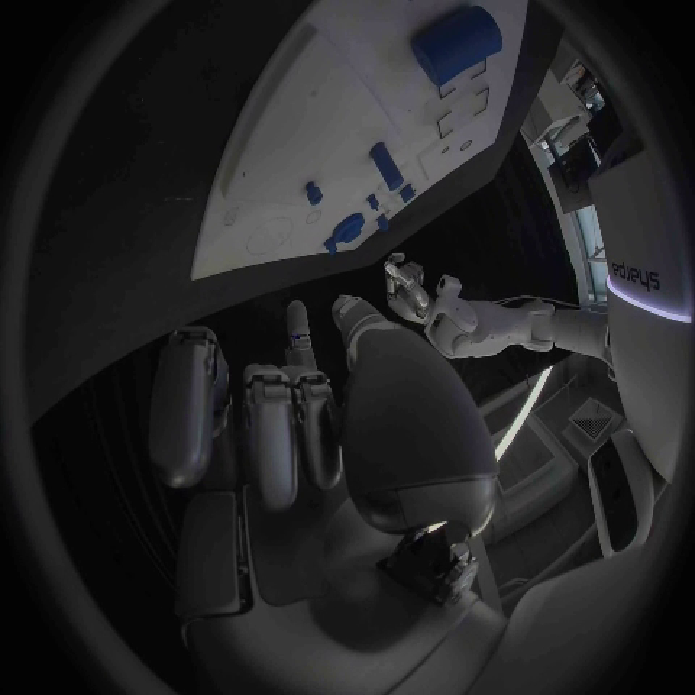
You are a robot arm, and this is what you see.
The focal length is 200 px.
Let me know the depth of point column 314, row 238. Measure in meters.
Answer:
0.290 m
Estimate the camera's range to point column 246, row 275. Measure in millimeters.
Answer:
272 mm
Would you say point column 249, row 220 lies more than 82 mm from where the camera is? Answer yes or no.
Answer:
Yes
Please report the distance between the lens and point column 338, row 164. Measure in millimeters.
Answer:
147 mm
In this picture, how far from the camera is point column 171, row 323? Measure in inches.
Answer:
8.6 in
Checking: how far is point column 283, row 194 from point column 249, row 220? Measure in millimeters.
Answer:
46 mm
